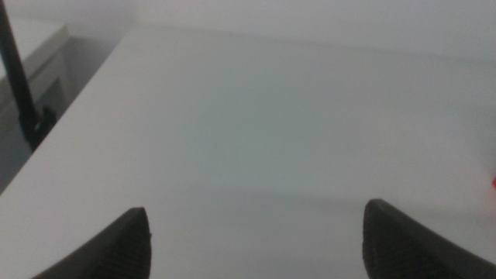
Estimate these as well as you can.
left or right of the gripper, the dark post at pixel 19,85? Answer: left
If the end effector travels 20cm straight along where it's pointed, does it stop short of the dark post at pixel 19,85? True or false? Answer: true
